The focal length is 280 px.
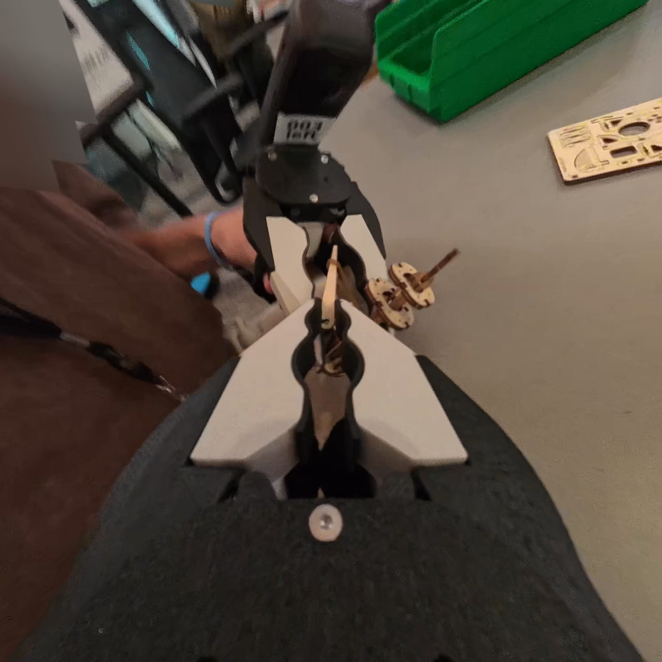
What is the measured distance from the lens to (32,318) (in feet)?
0.61

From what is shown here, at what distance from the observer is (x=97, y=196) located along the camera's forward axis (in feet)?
1.05

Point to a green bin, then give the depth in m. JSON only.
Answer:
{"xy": [483, 53], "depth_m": 0.340}

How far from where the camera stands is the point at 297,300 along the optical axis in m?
0.17

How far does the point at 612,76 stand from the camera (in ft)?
1.02

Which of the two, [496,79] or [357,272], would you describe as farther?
[496,79]

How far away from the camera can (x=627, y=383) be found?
175 mm

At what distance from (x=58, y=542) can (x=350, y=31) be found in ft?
1.02

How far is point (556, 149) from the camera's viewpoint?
285 mm

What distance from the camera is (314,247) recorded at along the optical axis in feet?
0.73

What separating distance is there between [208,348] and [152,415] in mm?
106

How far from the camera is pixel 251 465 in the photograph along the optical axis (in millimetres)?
63

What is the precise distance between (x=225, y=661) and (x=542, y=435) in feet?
0.68

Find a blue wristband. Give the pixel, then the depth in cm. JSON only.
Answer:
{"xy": [207, 231], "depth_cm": 27.1}

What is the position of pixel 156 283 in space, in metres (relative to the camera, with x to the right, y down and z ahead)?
(-0.181, -0.049, 0.289)

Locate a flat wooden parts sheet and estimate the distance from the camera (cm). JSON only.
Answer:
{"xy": [609, 143], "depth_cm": 26.2}

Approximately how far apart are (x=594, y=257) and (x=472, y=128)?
255 millimetres

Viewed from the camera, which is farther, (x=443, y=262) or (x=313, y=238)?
(x=313, y=238)

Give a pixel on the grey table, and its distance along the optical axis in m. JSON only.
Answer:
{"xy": [519, 322], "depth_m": 0.221}

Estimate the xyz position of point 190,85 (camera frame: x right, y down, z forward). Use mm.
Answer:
(-581, -1013, 1145)

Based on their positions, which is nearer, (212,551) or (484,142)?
(212,551)
